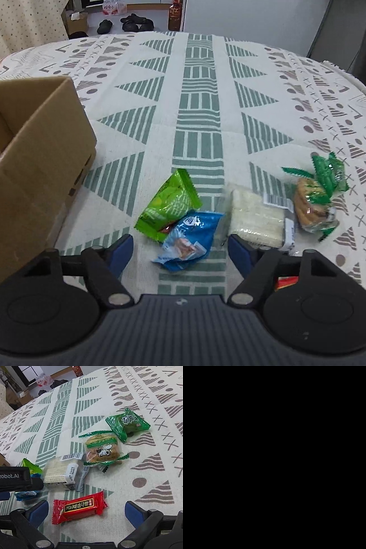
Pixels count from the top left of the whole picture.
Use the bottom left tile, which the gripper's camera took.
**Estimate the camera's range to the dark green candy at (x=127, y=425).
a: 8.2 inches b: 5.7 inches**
a

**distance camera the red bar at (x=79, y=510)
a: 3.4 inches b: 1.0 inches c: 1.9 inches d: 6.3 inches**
d

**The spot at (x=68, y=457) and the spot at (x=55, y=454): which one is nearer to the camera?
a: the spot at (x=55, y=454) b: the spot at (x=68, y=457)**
b

